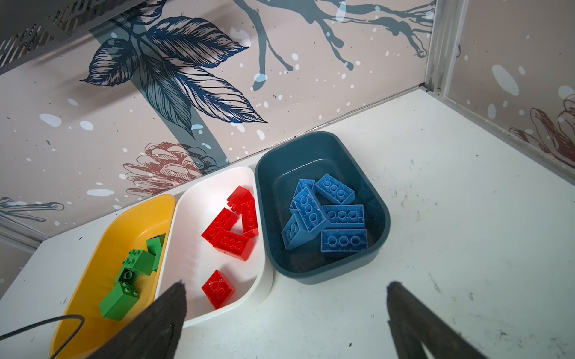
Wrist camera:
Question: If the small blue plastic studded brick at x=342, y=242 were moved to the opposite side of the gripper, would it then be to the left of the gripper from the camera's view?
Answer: yes

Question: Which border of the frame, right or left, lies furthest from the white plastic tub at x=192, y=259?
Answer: right

